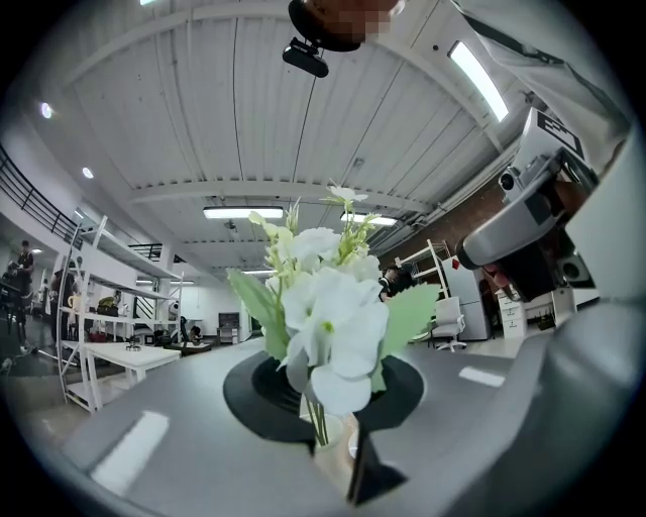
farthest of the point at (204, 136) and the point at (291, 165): The point at (291, 165)
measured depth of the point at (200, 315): 4.57 m
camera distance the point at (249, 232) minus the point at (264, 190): 1.33 m
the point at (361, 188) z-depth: 2.47 m
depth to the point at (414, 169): 2.08 m
